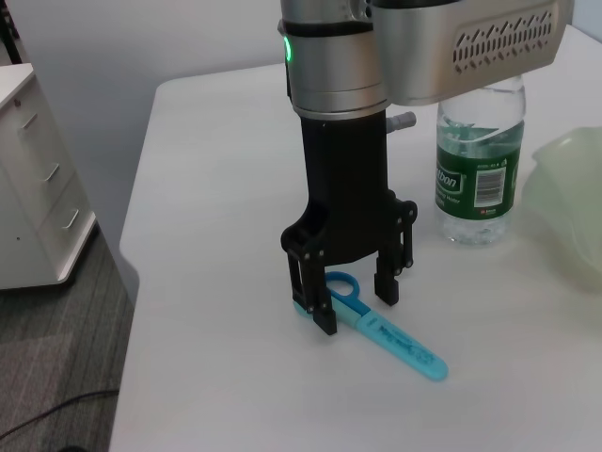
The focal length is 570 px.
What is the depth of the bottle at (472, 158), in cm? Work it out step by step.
Real size ≈ 5.7 cm
Opposite edges: (436, 158), (518, 160)
Apparent size = √((518 - 436)² + (160 - 158)²) = 82 px
Depth = focal length · real size / apparent size = 570 · 5.7 / 82 = 39.6 cm
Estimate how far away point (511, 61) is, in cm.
27.0
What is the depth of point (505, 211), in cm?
43.3
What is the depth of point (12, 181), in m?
1.438
